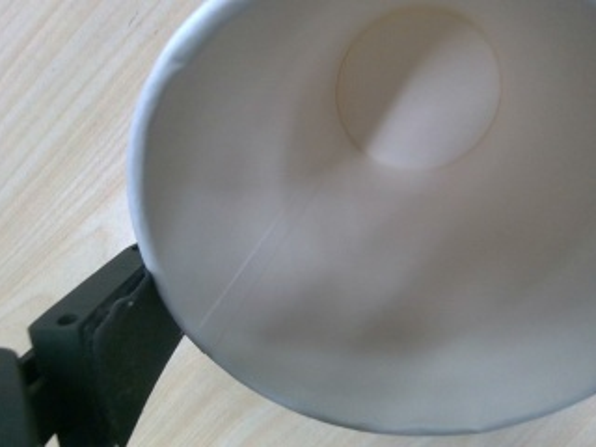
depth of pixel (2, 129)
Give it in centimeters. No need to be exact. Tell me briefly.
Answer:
Pixel (2, 129) is at a depth of 19 cm.
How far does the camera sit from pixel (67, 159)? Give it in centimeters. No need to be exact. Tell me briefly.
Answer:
The camera is separated from pixel (67, 159) by 19 cm.
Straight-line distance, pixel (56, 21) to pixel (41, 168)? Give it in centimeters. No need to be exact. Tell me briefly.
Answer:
The vector from pixel (56, 21) to pixel (41, 168) has a length of 6 cm.
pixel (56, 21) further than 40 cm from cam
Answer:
No.
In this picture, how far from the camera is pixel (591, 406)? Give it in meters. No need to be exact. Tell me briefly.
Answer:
The camera is separated from pixel (591, 406) by 0.18 m.
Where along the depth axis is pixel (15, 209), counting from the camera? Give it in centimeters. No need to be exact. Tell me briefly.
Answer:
The camera is separated from pixel (15, 209) by 19 cm.
